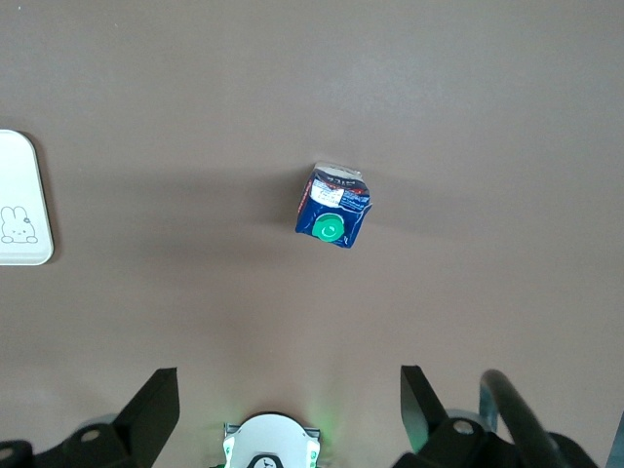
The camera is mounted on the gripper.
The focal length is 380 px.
When you look at this photo, can you tell me which of the two, pixel (575, 216) or pixel (493, 451), is positioned farther away from the camera that took it? Answer: pixel (575, 216)
Does pixel (551, 225) sit beyond the 40 centimeters mark from the camera? (yes/no) Answer: Yes
For this image, determine the depth of pixel (43, 183). (in centimetres) Just the number. Answer: 60.4
Can you tell how far pixel (232, 49) is from the camera? (in centimetres) Just the number. Answer: 54.8
Tell me how far into the scene pixel (242, 58) sits, measured from the camera. (in centimetres) Just the number. Answer: 55.2
the depth at pixel (240, 191)? (in centimetres) Just the number. Answer: 60.7
Could you tell me how far apart pixel (242, 58) and pixel (240, 191) really are? (in centimetres) Just the number. Answer: 19.7
